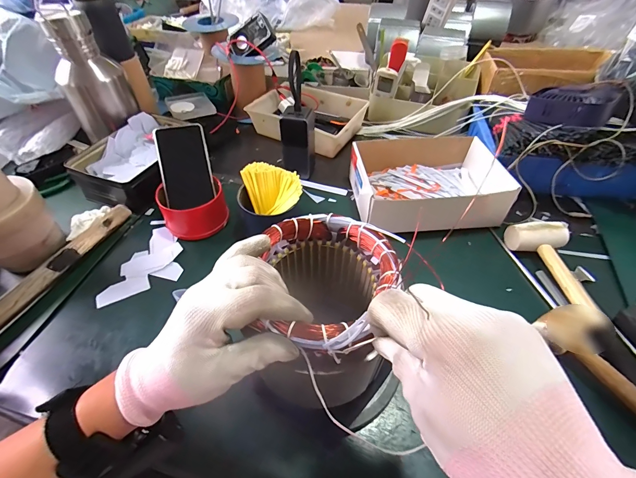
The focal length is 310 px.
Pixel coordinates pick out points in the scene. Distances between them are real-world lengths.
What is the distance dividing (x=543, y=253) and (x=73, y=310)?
0.688 m

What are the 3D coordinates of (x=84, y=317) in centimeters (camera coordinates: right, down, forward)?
(-31.7, 10.6, 42.5)

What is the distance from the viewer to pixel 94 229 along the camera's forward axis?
498mm

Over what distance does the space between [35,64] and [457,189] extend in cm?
89.9

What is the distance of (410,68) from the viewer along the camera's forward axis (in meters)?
0.753

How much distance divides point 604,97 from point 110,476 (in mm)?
804

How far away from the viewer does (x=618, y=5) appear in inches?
35.63

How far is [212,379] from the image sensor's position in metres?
0.222

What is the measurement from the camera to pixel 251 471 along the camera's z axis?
1.071 ft

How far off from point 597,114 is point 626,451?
47.5 cm

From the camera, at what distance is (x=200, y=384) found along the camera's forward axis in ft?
0.729

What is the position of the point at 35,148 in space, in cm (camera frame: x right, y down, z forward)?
(-55.3, -17.6, 61.4)

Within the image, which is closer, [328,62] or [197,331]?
[197,331]

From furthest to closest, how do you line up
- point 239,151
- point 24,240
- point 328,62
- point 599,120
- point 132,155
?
1. point 328,62
2. point 239,151
3. point 132,155
4. point 599,120
5. point 24,240

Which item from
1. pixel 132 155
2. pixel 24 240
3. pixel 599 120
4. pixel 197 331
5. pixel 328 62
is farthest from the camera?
pixel 328 62

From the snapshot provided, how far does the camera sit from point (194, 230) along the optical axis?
0.517m

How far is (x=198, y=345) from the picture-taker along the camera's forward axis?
0.217 metres

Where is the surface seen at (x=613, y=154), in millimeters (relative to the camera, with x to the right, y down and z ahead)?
(453, -130, 480)

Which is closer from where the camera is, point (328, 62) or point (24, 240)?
point (24, 240)

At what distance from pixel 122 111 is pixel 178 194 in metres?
0.296

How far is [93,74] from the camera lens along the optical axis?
609 millimetres

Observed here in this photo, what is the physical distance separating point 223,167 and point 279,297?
0.514 meters

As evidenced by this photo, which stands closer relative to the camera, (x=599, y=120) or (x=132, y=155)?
(x=599, y=120)
